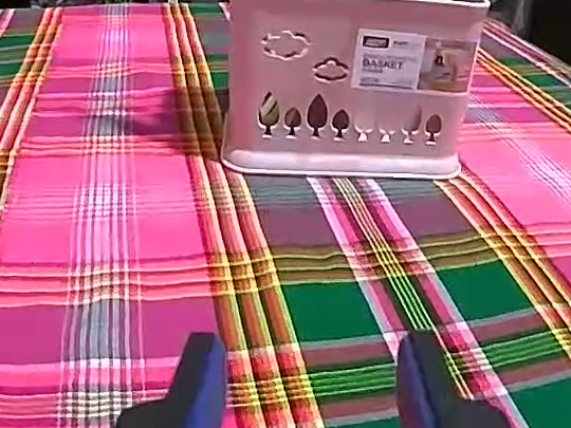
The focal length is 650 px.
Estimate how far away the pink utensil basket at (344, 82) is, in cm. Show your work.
Real size: about 13.8 cm
Edges: (229, 42), (476, 53)
Apparent size = sqrt((476 - 229)^2 + (53 - 42)^2) = 247 px
Depth = focal length * real size / apparent size = 650 * 13.8 / 247 = 36.3 cm
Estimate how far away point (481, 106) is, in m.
0.506
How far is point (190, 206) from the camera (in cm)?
34.0
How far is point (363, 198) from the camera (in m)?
0.362
